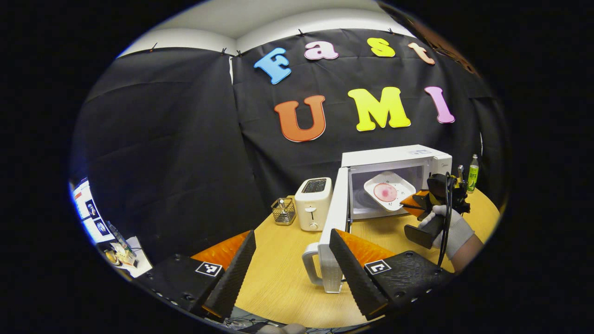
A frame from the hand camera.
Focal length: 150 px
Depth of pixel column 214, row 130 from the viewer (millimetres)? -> 737 millimetres.
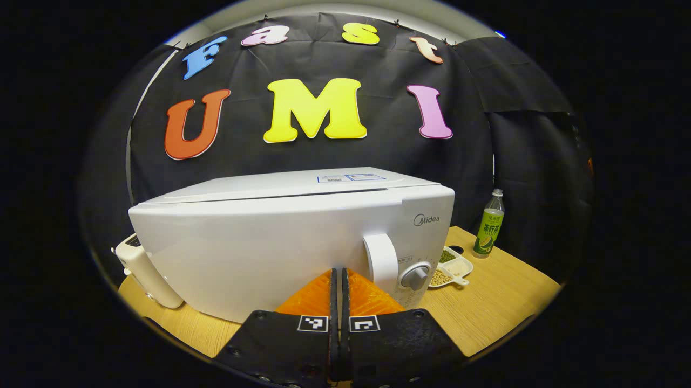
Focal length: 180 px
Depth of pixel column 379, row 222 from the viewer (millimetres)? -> 137 millimetres.
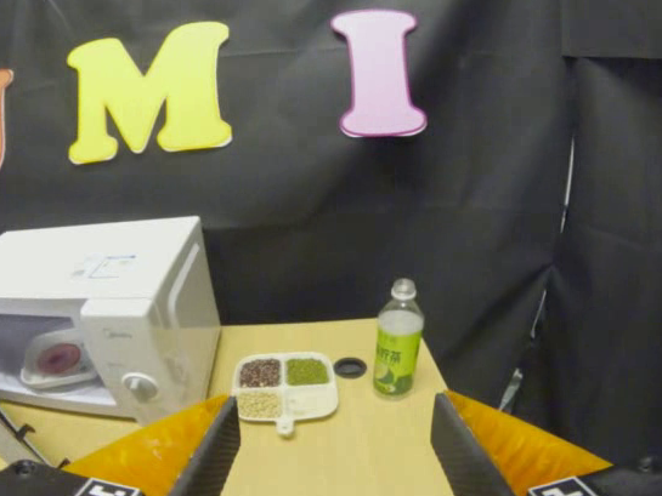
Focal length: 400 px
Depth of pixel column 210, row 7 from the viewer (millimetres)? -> 627 millimetres.
